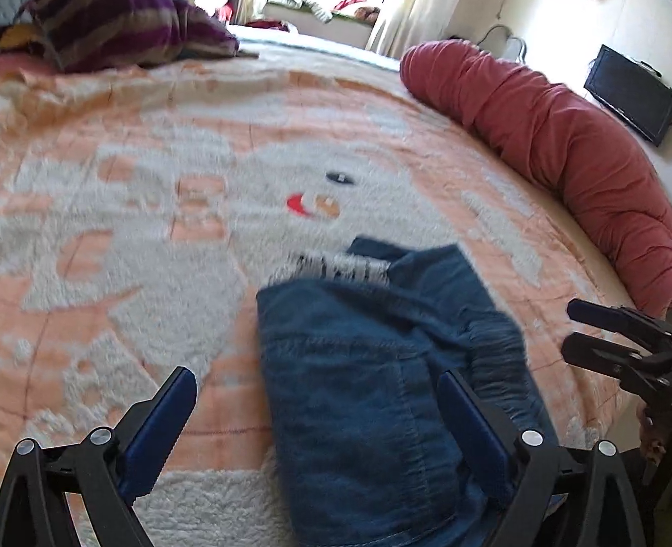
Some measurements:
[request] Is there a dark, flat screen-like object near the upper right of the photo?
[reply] Yes, there is.
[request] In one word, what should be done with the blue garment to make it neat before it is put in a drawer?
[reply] Fold
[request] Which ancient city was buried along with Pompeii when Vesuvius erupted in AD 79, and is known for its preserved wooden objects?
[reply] Herculaneum was buried in the same eruption and is known for its preserved wood.
[request] Looking at this photo, what's the depth of the peach bear blanket at [118, 238]?
[reply] 194 millimeters
[request] As seen in the photo, which lies farther from the camera: the long red bolster at [561, 148] or the spot at pixel [499, 55]?
[reply] the spot at pixel [499, 55]
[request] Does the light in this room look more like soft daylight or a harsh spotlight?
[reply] Soft daylight.
[request] Please report the distance between the lens and the spot at pixel [203, 496].
[reply] 107 millimeters
